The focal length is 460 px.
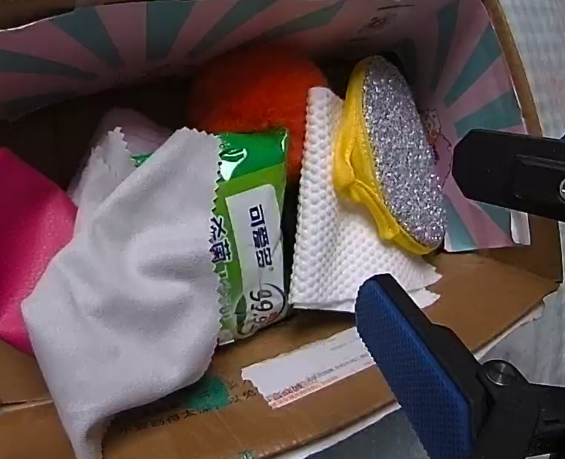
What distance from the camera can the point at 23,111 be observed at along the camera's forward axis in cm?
19.1

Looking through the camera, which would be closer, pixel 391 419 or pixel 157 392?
pixel 157 392

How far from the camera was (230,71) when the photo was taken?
0.196 meters

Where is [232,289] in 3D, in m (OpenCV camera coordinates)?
(-0.021, 0.026, 0.198)

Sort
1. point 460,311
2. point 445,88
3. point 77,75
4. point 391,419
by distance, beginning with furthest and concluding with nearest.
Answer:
point 391,419 > point 445,88 > point 460,311 > point 77,75

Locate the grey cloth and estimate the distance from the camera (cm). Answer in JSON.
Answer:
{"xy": [137, 286], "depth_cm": 15.5}

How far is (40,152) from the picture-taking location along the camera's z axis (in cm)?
20.1

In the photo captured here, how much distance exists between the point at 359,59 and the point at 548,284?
0.589 ft

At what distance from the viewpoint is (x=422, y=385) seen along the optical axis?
0.093 m

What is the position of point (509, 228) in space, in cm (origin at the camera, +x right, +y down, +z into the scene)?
(13.2, 0.5, 24.2)

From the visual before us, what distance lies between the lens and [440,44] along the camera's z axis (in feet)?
0.823

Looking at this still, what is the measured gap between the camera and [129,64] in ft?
0.617

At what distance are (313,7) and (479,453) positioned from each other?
0.568 feet

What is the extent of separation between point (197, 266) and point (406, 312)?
0.085 metres

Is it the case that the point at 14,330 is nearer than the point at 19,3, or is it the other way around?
the point at 19,3

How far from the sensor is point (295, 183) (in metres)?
0.207

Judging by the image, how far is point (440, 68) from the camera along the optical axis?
259mm

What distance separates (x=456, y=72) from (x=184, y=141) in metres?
0.171
